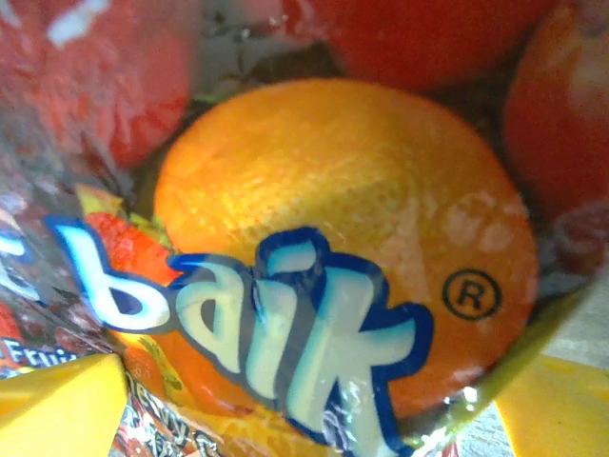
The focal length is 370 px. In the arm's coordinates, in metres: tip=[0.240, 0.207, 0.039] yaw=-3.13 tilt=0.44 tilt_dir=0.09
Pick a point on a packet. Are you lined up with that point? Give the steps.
Packet: at (320, 243)
Where the gripper would land: (310, 369)
Offset right in the picture ≈ 0.010 m
Offset up in the picture ≈ 0.046 m
Picture right, in the arm's axes = (cos(yaw), sin(yaw)) = (cos(-3.13), sin(-3.13)) = (-1.000, -0.012)
Picture up, in the arm's axes = (-sin(yaw), cos(yaw)) = (0.012, -1.000)
Move = offset right × picture right + offset up × picture up = 0.010 × (-1.000, -0.012) + 0.046 × (0.012, -1.000) = (-0.009, -0.046) m
Goal = tip + move = (0.240, 0.207) + (-0.009, -0.046) = (0.231, 0.161) m
Length of the move = √((-0.009)² + (-0.046)²) = 0.047 m
Lined up (within 0.02 m)? 0.047 ≥ 0.02, so no
